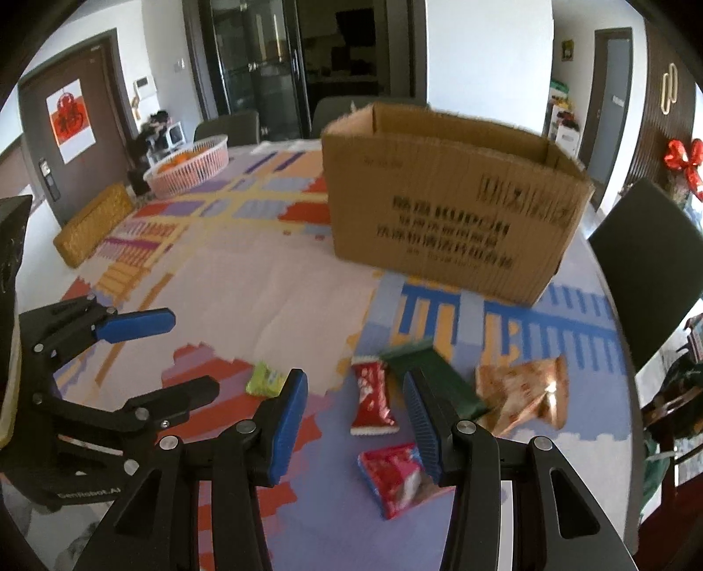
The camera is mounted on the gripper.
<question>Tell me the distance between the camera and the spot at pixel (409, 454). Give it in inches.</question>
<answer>6.3 inches</answer>
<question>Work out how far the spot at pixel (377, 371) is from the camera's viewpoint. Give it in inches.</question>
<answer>7.9 inches</answer>
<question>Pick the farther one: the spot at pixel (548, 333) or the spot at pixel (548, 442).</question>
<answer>The spot at pixel (548, 333)</answer>
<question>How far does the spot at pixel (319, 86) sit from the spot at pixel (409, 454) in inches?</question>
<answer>147.6 inches</answer>
